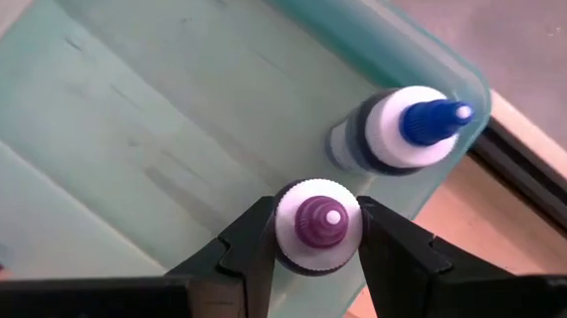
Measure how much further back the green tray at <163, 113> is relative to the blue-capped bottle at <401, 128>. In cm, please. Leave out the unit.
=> 8.8
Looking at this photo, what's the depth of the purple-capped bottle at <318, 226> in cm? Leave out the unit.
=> 9.0
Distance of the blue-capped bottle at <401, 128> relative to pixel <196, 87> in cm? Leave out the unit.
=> 13.4
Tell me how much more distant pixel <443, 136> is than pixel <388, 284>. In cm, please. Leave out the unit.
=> 2.2
